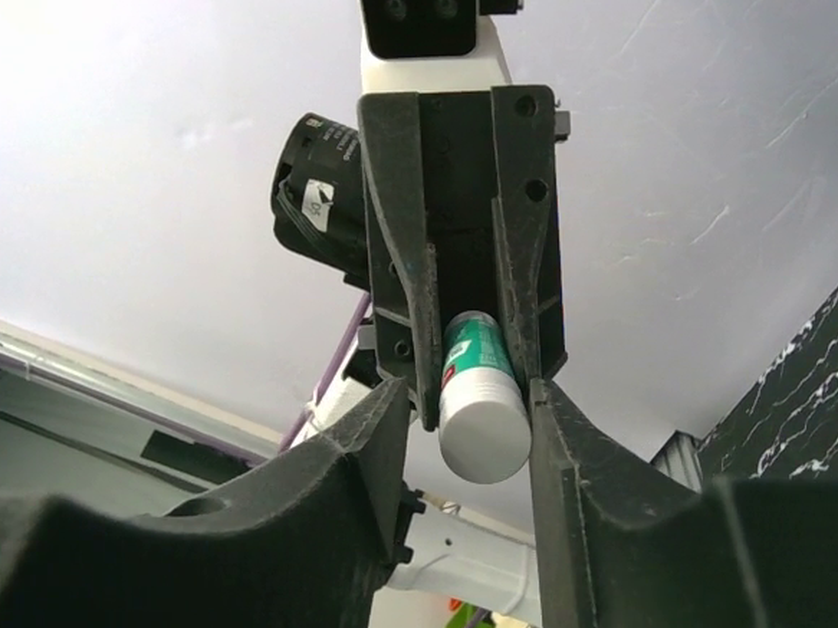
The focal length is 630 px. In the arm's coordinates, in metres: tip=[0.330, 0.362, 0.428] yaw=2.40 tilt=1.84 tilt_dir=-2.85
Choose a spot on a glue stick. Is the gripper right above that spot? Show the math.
Glue stick: at (485, 424)
Where the gripper would land: (464, 390)
Error right in the picture ≈ 0.001 m
Error up in the picture ≈ -0.016 m
Picture right, in the arm's axes = (cos(yaw), sin(yaw)) = (cos(2.40), sin(2.40)) = (-0.737, 0.675)
Picture up, in the arm's axes = (-sin(yaw), cos(yaw)) = (-0.675, -0.737)
Move = error right * picture right + error up * picture up = 0.001 * (-0.737, 0.675) + (-0.016) * (-0.675, -0.737) = (0.010, 0.012) m
Goal = tip + move = (0.330, 0.362) + (0.010, 0.012) = (0.340, 0.374) m
Distance to move = sqrt(0.010^2 + 0.012^2) = 0.016 m
Lined up (within 0.02 m)? 0.016 < 0.02, so yes
